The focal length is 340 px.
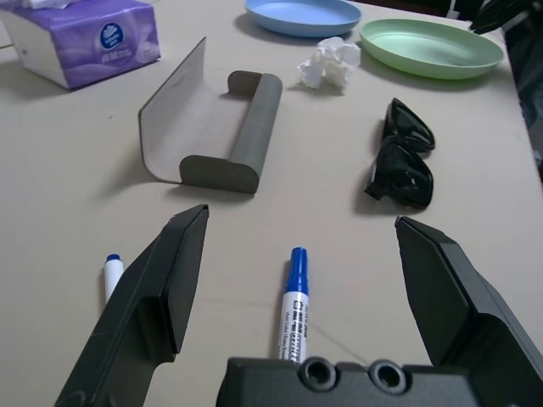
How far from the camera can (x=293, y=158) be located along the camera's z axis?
0.29 meters

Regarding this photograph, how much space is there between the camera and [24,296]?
0.604ft

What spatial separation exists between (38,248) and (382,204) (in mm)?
238

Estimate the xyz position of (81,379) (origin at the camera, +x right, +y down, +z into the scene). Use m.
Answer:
(-0.035, 0.032, 0.061)

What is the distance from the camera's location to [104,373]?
62 mm

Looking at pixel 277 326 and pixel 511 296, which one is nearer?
pixel 277 326

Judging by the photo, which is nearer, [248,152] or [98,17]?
[248,152]

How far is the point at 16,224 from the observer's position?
8.58 inches

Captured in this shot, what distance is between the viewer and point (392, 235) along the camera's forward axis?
0.780ft

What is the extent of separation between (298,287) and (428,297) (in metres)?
0.10

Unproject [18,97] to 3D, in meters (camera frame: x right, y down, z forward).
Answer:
(-0.249, -0.108, 0.326)

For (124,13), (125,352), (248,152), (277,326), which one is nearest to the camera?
(125,352)

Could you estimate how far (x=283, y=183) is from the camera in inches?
10.51

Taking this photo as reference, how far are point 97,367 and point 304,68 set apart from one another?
1.221 feet

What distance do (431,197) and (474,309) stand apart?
0.656 feet

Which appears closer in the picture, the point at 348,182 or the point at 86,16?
the point at 348,182

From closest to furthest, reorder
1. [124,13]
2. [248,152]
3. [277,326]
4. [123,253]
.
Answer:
[277,326] < [123,253] < [248,152] < [124,13]

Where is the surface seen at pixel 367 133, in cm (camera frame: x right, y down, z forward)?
(9.5, -7.2, 32.9)

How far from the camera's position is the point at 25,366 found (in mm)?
160

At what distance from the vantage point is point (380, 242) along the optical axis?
23.2cm

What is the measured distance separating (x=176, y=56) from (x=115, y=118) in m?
0.16

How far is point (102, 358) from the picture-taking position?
2.55 inches

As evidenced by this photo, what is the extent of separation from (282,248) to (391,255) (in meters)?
0.07
